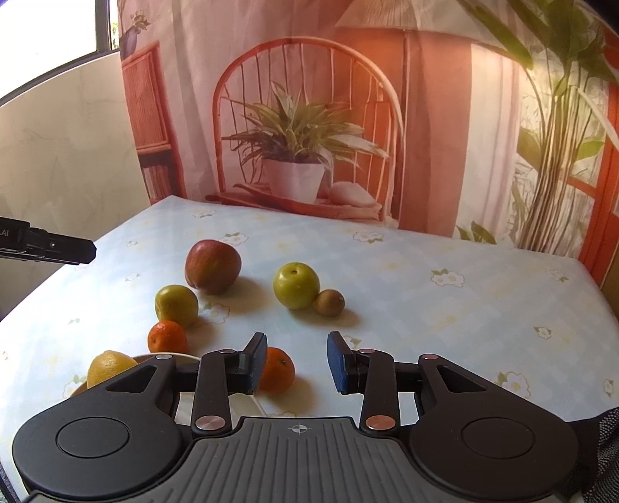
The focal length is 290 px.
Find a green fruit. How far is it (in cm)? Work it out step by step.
Location: (295, 281)
Edge pixels: (276, 272), (315, 298)
Apparent size = √((315 - 276)² + (298 - 272)²) = 47 px
Actual size ≈ 4.6 cm
Depth = focal length × actual size / apparent size = 290 × 4.6 / 47 = 28.4 cm
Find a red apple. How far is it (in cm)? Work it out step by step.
Location: (211, 264)
Edge pixels: (202, 290), (222, 242)
Apparent size = √((222 - 202)² + (290 - 242)²) = 52 px
Actual size ≈ 5.7 cm
Depth = focal length × actual size / apparent size = 290 × 5.7 / 52 = 31.8 cm
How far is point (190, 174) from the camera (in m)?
0.679
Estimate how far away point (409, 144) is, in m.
0.432
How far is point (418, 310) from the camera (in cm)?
28.2
